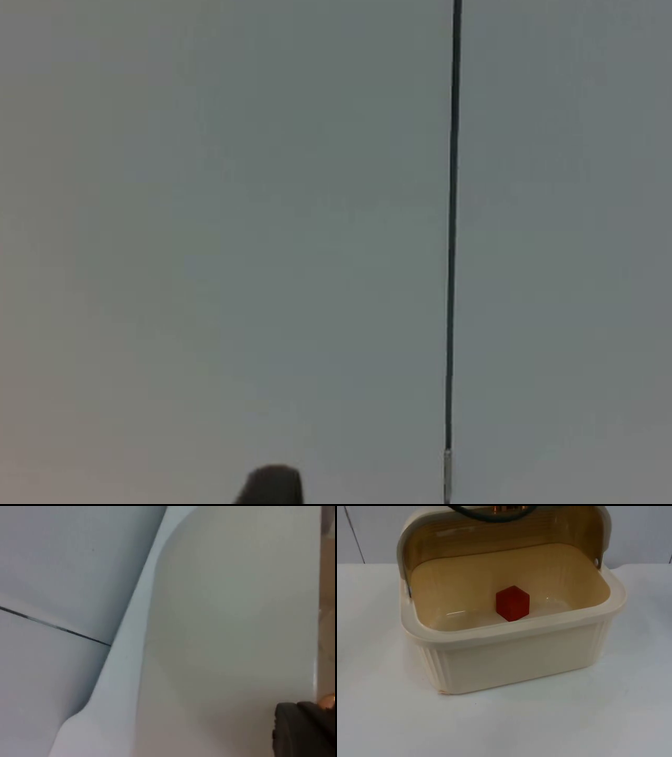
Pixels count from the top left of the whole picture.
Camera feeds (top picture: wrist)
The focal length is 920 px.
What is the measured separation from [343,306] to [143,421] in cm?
14.9

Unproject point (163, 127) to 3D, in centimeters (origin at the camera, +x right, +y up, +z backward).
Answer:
(-8.5, 6.1, -45.8)

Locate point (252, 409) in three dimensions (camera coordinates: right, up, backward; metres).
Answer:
(-0.051, -0.096, -0.559)

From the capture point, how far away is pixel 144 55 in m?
0.438

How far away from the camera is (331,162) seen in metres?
0.470

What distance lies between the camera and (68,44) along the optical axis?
43.4cm

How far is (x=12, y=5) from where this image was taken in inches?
16.67

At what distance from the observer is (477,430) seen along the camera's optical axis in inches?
22.63

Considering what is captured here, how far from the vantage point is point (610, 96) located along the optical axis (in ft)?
1.497

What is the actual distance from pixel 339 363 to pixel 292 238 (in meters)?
0.091

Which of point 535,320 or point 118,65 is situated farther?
point 535,320

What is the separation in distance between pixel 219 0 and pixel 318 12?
1.77 inches

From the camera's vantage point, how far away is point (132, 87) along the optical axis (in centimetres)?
44.6

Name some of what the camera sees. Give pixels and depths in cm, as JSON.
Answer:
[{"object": "grey partition wall", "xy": [158, 194], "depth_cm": 47.7}]

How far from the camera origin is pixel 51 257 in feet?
1.623

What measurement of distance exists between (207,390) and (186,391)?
1.3 cm

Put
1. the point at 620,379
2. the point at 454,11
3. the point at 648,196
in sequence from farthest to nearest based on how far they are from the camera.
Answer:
1. the point at 620,379
2. the point at 648,196
3. the point at 454,11

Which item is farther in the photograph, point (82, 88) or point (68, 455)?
point (68, 455)
